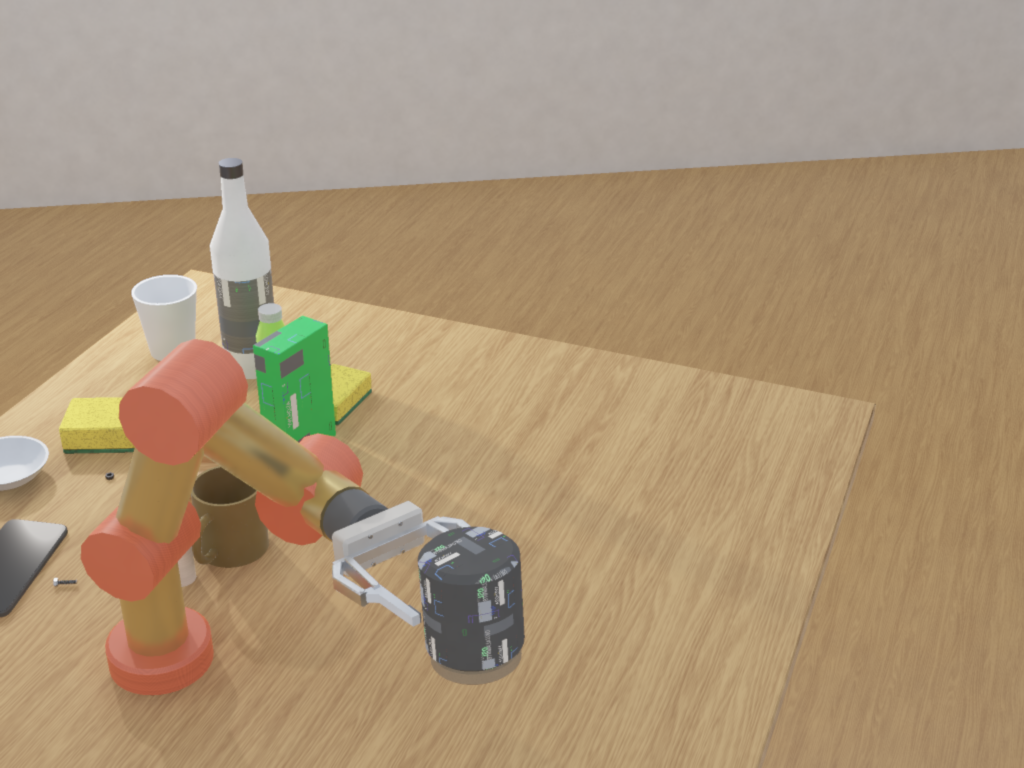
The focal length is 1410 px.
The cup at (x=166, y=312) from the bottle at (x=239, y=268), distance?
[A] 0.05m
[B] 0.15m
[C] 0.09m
B
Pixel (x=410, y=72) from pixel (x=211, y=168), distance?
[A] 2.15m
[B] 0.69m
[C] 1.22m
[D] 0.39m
B
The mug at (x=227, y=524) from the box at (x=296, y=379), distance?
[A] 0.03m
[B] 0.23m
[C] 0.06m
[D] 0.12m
B
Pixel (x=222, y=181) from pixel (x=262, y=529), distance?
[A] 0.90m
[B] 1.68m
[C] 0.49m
C
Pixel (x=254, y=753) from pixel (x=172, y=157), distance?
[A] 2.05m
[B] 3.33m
B
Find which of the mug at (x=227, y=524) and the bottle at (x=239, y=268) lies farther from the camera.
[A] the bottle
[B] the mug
A
